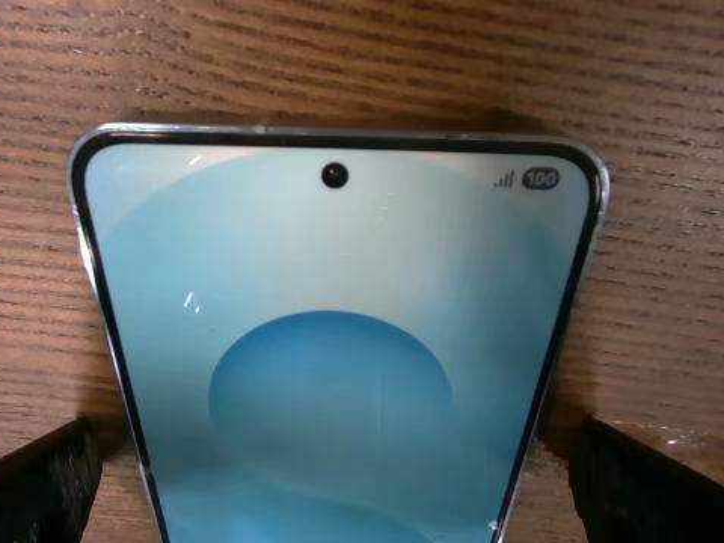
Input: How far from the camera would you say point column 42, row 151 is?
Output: Around 2.7 inches
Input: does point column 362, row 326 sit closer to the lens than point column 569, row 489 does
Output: Yes
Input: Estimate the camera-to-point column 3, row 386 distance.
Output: Around 3.5 inches
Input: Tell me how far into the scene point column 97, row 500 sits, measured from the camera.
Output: Around 4.1 inches
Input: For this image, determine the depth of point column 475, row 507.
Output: Around 3.9 inches
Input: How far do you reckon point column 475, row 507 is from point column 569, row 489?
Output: Around 0.9 inches
